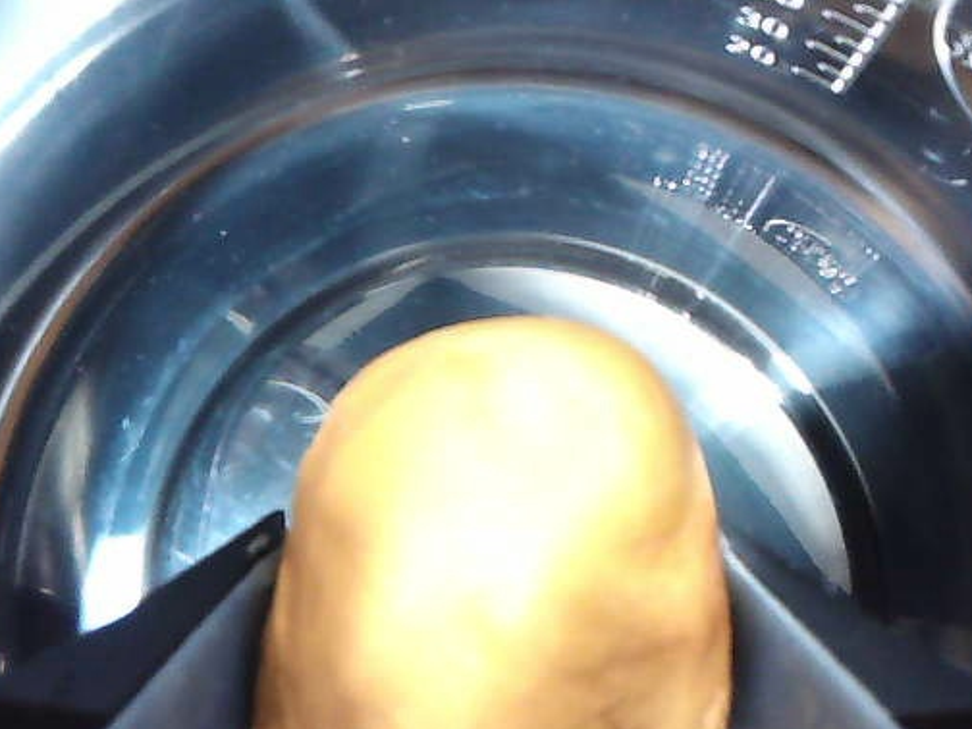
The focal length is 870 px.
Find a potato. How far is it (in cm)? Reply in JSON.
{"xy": [496, 560], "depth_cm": 8.5}
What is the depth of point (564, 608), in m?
0.09
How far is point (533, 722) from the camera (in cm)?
8.3
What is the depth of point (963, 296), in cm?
13.0
